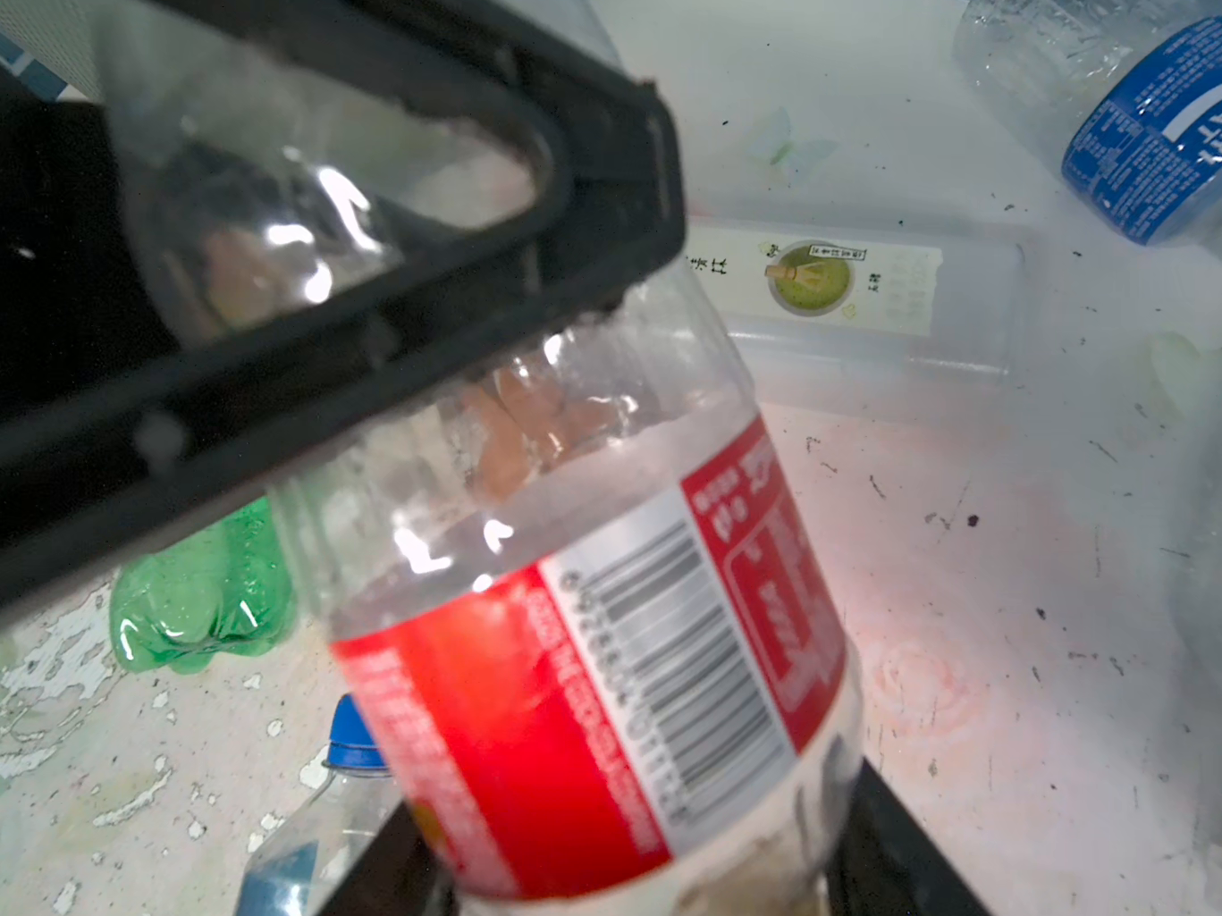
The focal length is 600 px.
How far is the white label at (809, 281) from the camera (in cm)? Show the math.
Physical span ~ 3.5 cm
Edge pixels: (805, 324), (815, 231)
Span in pixels = sqrt((815 - 805)**2 + (324 - 231)**2) = 94 px
Depth = focal length * physical span / span in pixels = 600 * 3.5 / 94 = 22.3 cm
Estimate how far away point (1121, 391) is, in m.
0.24
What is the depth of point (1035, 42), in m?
0.25
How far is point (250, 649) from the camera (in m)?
0.26
